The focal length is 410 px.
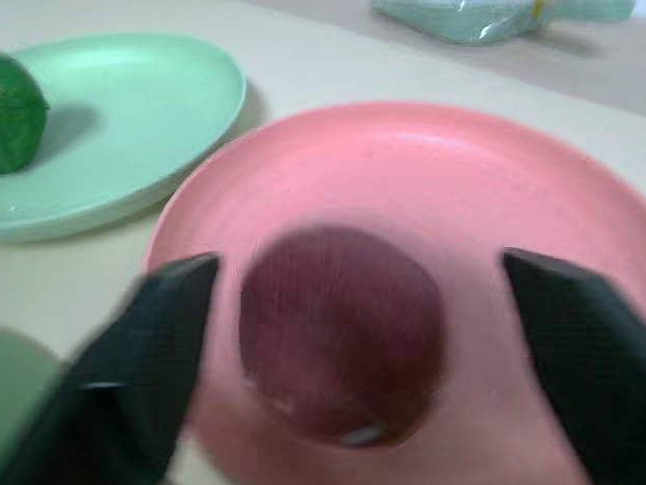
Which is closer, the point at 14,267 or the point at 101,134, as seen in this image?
the point at 14,267

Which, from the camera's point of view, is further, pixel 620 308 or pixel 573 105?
pixel 573 105

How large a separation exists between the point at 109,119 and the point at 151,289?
21.3 centimetres

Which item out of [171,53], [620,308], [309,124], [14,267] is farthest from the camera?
[171,53]

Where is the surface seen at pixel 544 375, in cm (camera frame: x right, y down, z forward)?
(4.5, 2.7, 8.3)

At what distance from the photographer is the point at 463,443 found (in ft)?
0.351

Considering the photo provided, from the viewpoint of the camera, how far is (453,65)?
0.993ft

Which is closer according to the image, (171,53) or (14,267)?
(14,267)

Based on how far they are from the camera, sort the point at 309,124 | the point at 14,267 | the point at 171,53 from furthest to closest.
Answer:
the point at 171,53
the point at 309,124
the point at 14,267

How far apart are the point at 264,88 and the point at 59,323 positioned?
19.0 cm

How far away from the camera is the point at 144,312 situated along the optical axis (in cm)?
6.9

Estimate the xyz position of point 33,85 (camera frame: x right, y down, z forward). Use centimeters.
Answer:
(-14.9, -8.1, 20.5)

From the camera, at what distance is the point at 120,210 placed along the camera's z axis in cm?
17.3

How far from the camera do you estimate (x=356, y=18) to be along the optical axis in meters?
0.370

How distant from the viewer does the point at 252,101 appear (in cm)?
25.7

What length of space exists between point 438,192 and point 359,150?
4.8 centimetres

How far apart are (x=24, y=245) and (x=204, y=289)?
0.449 ft

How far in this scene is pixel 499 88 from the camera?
278mm

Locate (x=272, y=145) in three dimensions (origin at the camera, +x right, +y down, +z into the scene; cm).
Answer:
(-2.6, -5.0, 20.9)

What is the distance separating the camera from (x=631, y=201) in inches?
6.84

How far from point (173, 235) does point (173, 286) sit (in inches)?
3.62

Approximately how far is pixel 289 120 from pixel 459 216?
9.8 centimetres

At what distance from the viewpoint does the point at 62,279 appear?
16.2 cm
